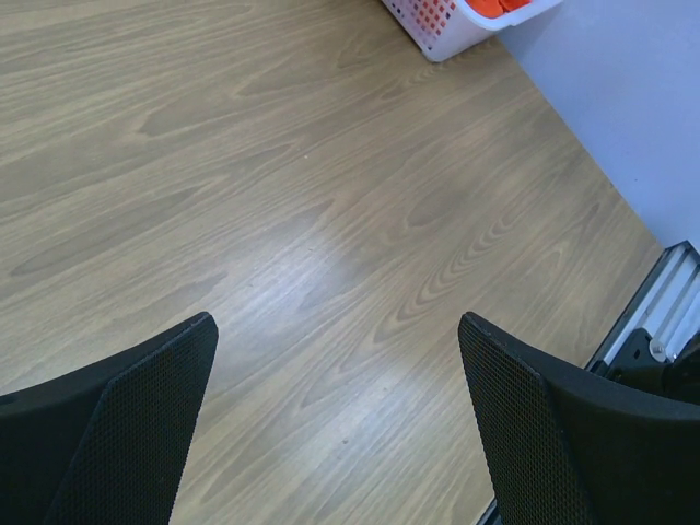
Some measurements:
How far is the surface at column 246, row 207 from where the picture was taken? 0.398 m
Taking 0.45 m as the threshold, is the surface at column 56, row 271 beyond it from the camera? no
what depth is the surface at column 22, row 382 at 0.289 m
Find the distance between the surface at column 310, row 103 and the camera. 0.469 m
